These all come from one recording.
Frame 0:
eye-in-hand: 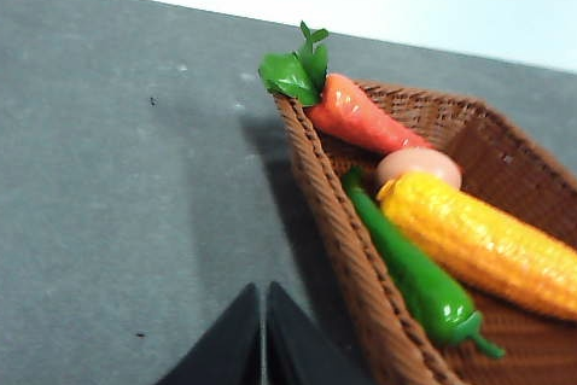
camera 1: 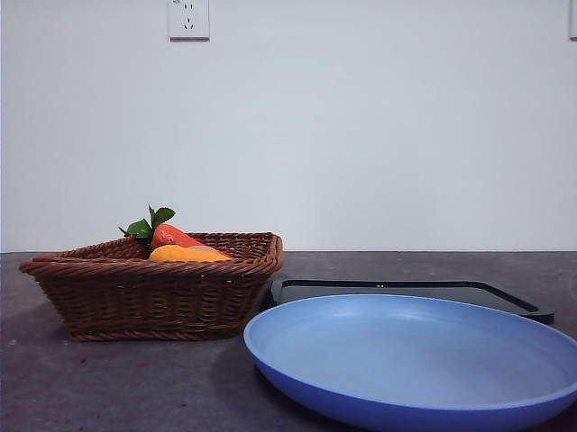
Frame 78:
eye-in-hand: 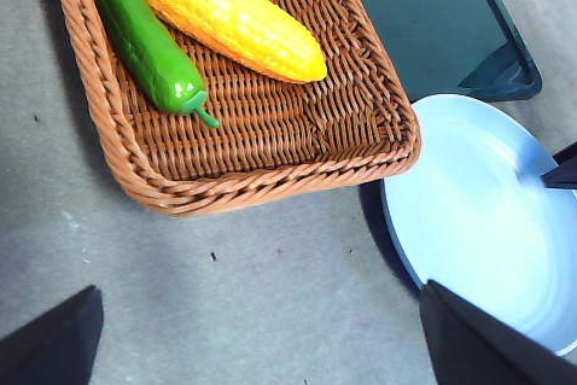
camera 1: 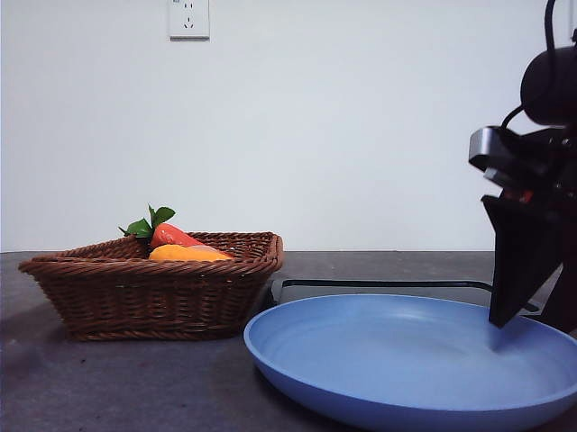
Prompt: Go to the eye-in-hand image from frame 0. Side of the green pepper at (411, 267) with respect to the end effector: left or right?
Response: right

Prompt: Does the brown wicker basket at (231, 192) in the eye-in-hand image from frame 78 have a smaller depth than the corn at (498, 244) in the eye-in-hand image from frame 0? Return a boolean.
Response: true

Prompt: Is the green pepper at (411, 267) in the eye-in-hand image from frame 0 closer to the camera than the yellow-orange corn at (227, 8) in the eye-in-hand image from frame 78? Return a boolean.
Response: true

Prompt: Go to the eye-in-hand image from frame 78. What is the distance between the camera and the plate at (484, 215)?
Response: 42.2 cm

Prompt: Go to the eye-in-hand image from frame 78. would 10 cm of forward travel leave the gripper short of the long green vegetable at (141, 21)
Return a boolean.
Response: true

